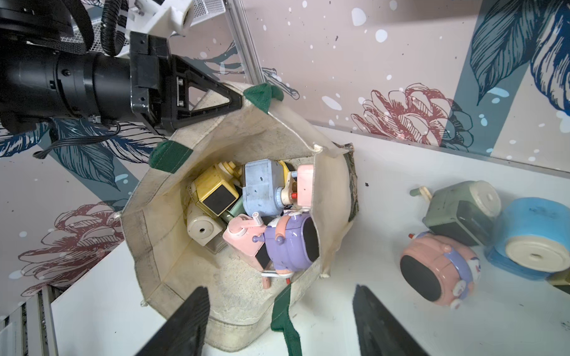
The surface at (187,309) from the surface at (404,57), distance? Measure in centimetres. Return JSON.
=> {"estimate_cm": 53.8}
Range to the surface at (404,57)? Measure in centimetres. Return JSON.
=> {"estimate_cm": 43.9}
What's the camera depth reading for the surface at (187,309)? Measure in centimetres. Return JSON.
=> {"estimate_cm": 7.7}
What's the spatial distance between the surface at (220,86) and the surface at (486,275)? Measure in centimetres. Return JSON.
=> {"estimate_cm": 41.8}
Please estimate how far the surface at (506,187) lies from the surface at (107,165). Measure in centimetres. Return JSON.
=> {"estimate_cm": 81.5}
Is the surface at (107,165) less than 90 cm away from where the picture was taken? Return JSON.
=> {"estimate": true}
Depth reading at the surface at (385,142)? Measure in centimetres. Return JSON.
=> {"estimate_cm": 51.6}
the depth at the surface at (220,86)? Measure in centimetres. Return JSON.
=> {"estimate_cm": 23.8}
